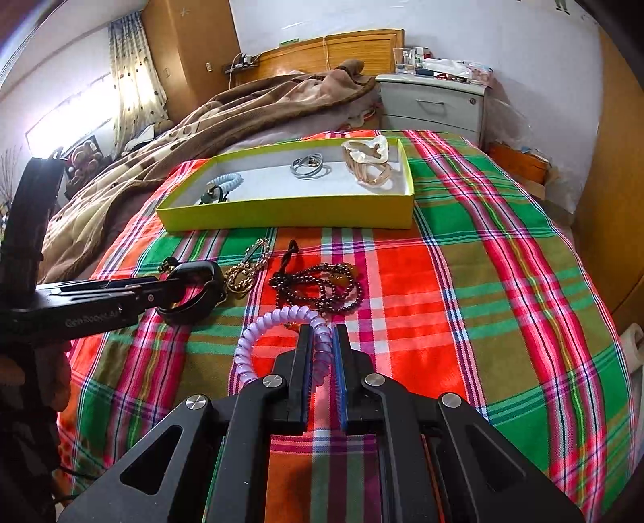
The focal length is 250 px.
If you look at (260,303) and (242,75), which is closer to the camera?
(260,303)

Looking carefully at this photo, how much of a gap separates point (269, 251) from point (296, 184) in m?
0.11

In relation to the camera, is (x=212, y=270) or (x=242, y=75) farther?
(x=242, y=75)

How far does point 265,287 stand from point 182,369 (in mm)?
85

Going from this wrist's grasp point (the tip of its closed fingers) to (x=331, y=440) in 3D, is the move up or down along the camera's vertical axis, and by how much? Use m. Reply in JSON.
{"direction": "down", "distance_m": 0.048}

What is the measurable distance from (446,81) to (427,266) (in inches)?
33.36

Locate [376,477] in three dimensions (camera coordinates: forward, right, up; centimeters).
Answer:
(8.6, 2.7, -10.0)

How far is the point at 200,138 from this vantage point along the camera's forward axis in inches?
20.81

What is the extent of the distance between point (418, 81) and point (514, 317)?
85.5 centimetres

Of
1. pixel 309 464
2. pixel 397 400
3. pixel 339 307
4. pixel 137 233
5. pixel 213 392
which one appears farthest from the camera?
pixel 137 233

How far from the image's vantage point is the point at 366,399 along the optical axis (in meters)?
0.07

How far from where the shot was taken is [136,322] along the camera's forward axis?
0.11 meters

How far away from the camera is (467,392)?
0.11 metres

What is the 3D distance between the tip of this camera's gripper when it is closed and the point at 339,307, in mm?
35

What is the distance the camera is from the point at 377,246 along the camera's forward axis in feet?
0.62

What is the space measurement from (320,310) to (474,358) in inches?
4.00

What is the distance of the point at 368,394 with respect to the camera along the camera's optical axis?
71 mm

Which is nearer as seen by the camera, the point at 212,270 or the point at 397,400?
the point at 397,400

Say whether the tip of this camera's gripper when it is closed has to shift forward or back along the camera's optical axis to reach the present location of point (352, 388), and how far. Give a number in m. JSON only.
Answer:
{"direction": "back", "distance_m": 0.056}

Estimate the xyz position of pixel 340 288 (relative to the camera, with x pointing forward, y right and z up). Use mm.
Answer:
(169, 14, -12)

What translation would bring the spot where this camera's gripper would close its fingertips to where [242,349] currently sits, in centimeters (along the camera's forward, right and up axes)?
(-0.7, -4.2, -0.5)

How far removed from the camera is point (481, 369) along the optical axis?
0.369 ft

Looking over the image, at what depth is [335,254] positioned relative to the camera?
0.19 meters

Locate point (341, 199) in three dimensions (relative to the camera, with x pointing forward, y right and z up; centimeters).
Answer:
(18.8, 1.6, 5.5)

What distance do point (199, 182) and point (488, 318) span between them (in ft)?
1.21

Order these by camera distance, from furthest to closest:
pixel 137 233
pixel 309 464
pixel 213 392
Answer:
pixel 137 233, pixel 213 392, pixel 309 464

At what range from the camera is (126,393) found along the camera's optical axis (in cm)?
12.6
